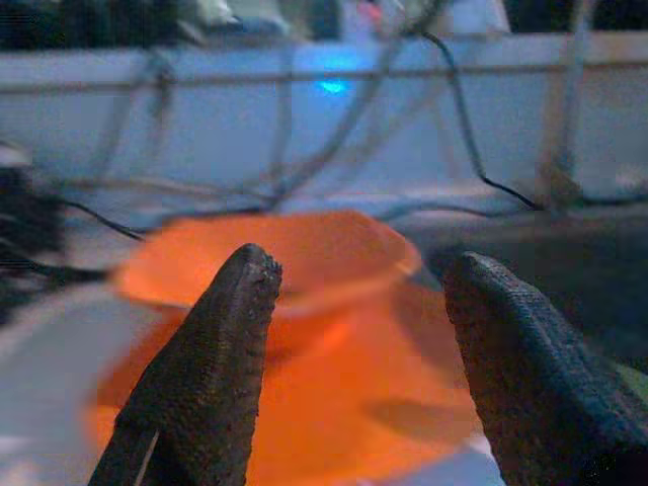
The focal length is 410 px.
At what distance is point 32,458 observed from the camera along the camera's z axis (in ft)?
0.64

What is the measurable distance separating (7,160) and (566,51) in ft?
2.30

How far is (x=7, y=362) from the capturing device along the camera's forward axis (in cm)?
27.8

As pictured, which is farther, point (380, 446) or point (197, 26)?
point (197, 26)

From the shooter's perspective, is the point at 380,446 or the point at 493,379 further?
the point at 380,446

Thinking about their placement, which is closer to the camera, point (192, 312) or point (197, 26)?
point (192, 312)

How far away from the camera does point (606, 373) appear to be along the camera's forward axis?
0.06 metres

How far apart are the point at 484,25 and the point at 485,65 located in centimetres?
5.0

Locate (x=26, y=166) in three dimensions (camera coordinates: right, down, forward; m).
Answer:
(-0.366, -0.093, 0.489)

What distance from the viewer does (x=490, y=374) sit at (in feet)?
0.26

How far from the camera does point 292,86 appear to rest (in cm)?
53.3

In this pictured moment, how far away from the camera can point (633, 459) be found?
5.2 cm

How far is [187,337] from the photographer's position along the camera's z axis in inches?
2.74

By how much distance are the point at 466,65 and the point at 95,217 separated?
1.736 feet

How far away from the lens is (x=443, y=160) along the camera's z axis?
581mm

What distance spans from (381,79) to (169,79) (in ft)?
0.89

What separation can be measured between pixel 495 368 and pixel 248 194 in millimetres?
519

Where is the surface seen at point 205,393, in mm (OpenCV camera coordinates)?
(-19, 22, 61)

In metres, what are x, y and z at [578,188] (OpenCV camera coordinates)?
(0.316, -0.069, 0.517)

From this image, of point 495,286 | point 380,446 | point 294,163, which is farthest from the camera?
point 294,163

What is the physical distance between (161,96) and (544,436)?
1.877 ft

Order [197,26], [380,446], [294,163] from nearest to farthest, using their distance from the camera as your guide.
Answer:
[380,446], [197,26], [294,163]

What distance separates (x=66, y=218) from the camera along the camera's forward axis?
54.4 cm
